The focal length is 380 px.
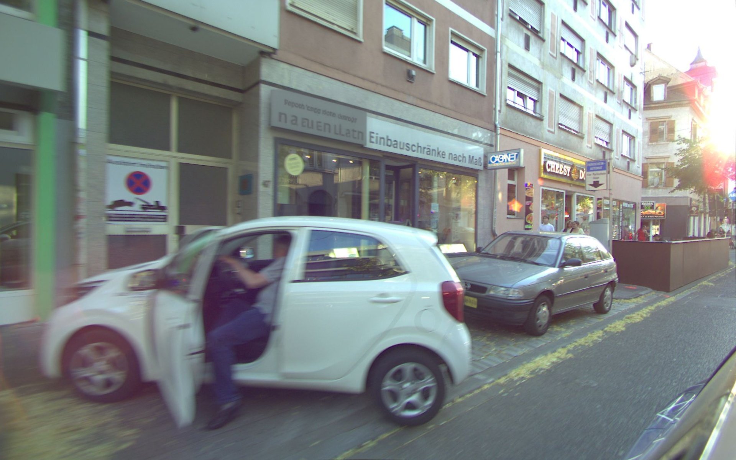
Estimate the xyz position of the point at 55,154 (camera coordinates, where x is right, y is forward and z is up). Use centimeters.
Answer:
(-398, 492, 89)

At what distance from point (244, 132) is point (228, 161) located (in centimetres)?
68

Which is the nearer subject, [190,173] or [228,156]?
[190,173]

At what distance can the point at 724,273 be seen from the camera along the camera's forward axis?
44.6 ft

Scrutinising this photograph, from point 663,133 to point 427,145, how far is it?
39396 mm

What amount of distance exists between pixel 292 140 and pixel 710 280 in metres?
12.8

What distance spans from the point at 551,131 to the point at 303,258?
1409cm

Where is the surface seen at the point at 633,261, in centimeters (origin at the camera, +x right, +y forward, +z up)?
(714, 1004, -91)

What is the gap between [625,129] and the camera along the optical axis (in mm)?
20376

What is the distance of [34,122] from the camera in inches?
188

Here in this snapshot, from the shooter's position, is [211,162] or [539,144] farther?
[539,144]

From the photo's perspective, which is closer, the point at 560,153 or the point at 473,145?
the point at 473,145

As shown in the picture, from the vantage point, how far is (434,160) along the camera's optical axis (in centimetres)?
993

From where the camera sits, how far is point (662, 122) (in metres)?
33.1

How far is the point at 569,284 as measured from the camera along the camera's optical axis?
5.69 m

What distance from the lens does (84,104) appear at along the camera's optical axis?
16.5 ft

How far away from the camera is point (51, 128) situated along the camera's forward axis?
488cm

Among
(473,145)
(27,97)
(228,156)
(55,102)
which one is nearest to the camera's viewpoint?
(27,97)

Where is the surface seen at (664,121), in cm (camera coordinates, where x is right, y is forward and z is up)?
(2870, 3623, 951)

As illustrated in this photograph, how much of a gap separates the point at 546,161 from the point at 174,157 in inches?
485

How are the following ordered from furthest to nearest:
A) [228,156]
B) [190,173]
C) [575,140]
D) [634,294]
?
[575,140]
[634,294]
[228,156]
[190,173]

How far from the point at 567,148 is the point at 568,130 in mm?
759

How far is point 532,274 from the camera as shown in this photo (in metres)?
5.28
